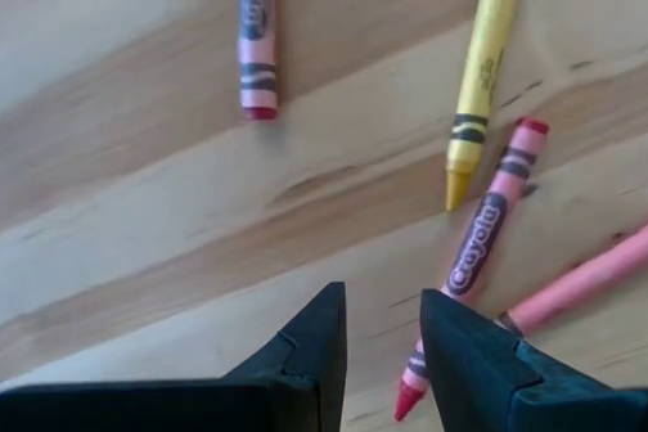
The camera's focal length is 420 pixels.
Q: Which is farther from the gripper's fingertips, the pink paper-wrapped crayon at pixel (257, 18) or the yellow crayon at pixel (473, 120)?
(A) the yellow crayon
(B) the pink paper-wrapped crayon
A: B
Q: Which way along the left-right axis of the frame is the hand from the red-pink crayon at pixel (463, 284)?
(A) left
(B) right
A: A
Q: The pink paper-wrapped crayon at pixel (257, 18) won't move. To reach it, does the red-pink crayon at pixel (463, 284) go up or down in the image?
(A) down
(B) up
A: B
